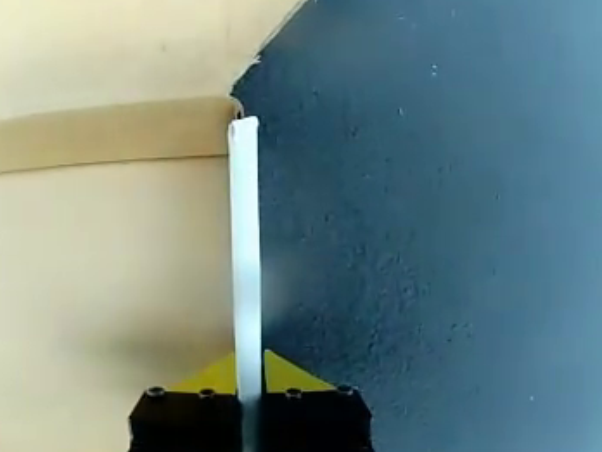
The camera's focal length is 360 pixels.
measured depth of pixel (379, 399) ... 5 inches.
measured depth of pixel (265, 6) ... 4 inches.
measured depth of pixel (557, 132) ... 5 inches.
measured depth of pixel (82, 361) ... 4 inches.
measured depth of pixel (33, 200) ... 4 inches.
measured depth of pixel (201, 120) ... 4 inches.
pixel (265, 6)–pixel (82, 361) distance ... 5 inches.
